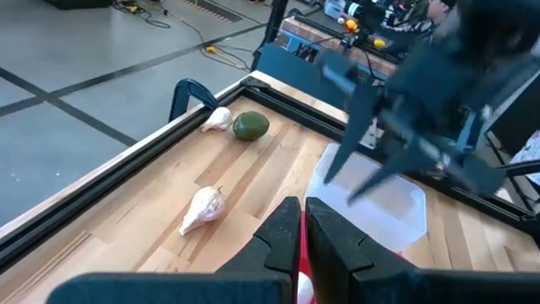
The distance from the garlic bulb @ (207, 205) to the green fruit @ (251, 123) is 22.4 centimeters.
